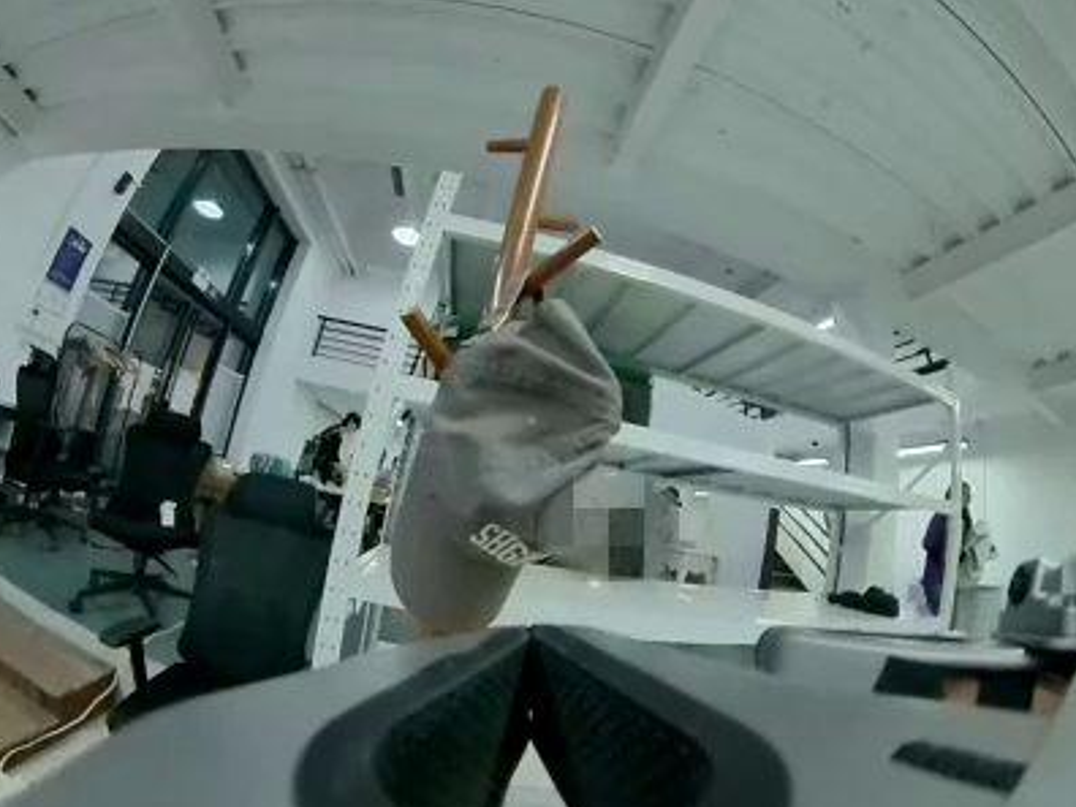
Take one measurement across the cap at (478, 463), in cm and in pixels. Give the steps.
True size ≈ 12.0 cm
Endpoints: (416, 433), (573, 509)
Size in pixels = sqrt((573 - 416)^2 + (509 - 433)^2) = 174 px
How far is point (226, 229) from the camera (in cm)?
404.0
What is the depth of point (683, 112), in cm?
137.8
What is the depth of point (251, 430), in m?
4.94
